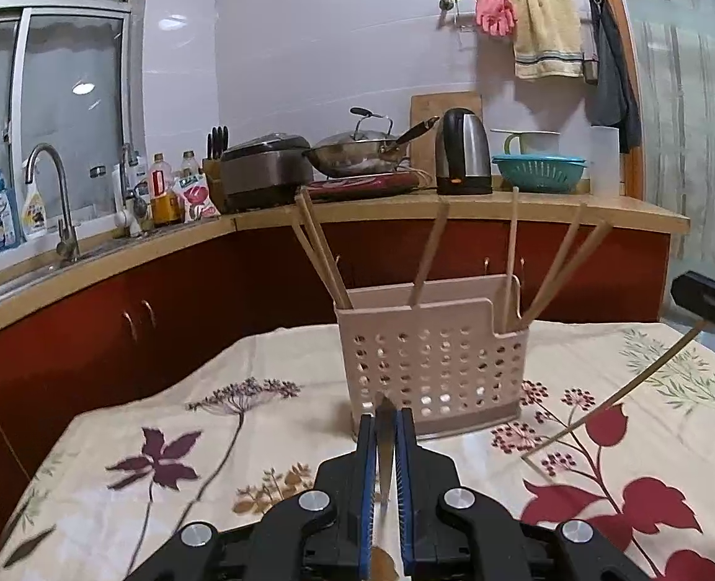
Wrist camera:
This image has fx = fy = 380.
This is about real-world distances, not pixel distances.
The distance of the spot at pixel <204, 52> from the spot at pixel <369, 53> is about 0.852 m.
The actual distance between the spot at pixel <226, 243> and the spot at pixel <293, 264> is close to 0.211 m.
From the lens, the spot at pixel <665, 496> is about 0.216 m away.
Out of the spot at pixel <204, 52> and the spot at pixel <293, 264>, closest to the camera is the spot at pixel <293, 264>.
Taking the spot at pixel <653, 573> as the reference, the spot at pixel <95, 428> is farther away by 0.267 m.
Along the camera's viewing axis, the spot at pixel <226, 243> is 1.030 m out.
